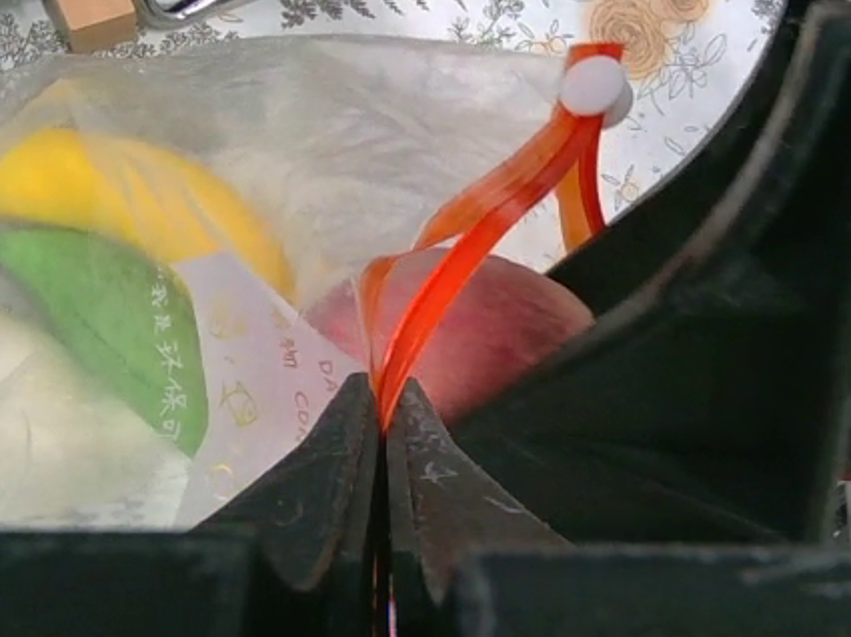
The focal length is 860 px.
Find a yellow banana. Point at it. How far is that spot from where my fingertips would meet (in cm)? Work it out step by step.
Where the fingertips would meet: pixel (382, 394), depth ≈ 14.9 cm
Yellow banana: pixel (105, 185), depth ≈ 30.7 cm
Forward = object depth - fingertip depth = 30.7 - 14.9 = 15.8 cm
Right of the fingertips ≈ -10.1 cm
Down from the fingertips ≈ -5.5 cm
Total distance = √(forward² + right² + down²) = √(15.8² + (-10.1)² + (-5.5)²) = 19.5 cm
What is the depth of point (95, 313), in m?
0.304
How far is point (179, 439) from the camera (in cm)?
30.8
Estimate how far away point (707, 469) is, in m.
0.145
